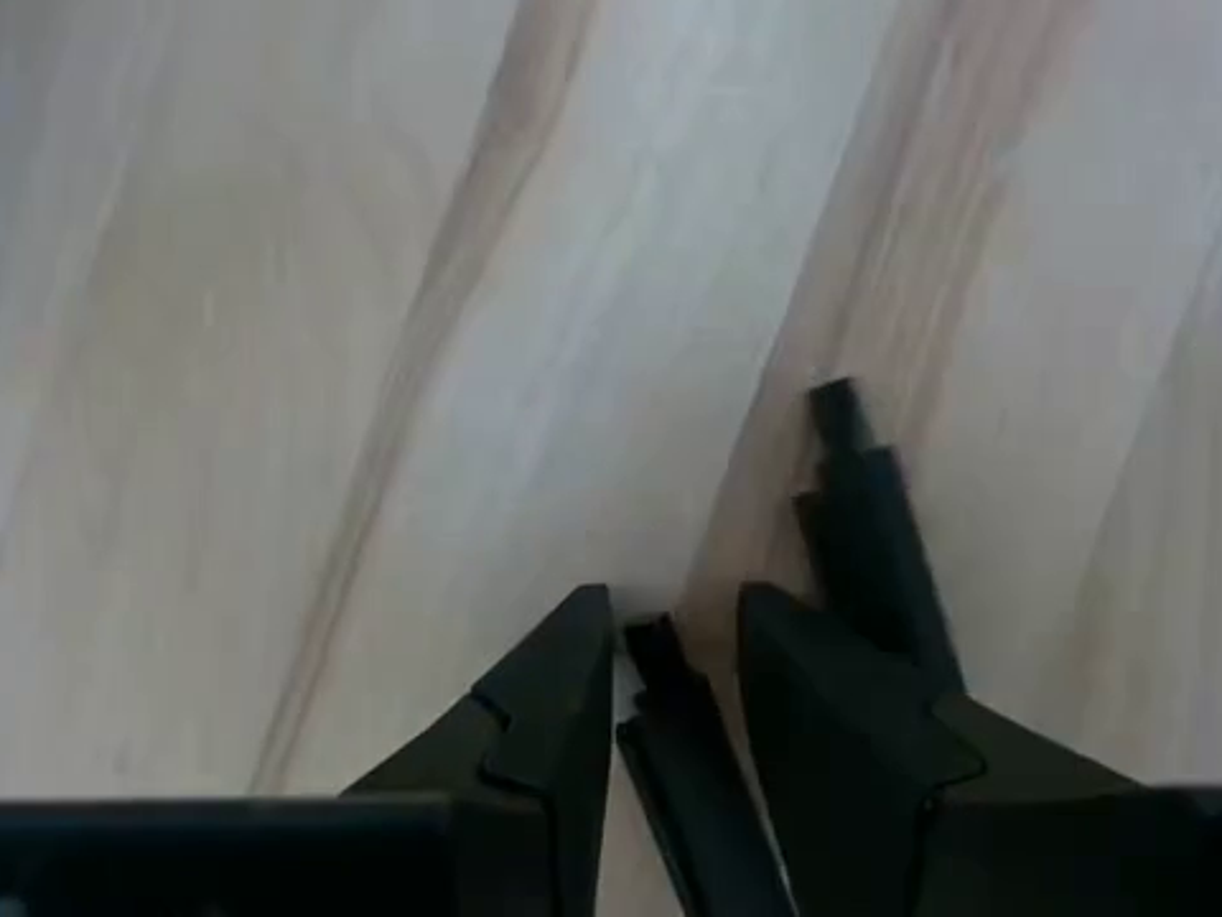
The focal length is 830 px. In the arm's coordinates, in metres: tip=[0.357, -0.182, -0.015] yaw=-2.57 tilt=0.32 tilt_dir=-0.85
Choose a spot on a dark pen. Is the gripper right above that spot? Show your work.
Dark pen: at (668, 739)
Spot straight below the gripper: (668, 611)
Gap right in the picture ≈ -0.001 m
Gap up in the picture ≈ -0.011 m
Picture right, in the arm's axes = (cos(yaw), sin(yaw)) = (cos(-2.57), sin(-2.57)) = (-0.841, -0.541)
Picture up, in the arm's axes = (-sin(yaw), cos(yaw)) = (0.541, -0.841)
Move = gap right × picture right + gap up × picture up = -0.001 × (-0.841, -0.541) + (-0.011) × (0.541, -0.841) = (-0.005, 0.010) m
Goal = tip + move = (0.357, -0.182) + (-0.005, 0.010) = (0.352, -0.172) m
Distance to move = √((-0.005)² + 0.010²) = 0.011 m
Lined up (within 0.02 m)? 0.011 < 0.02, so yes
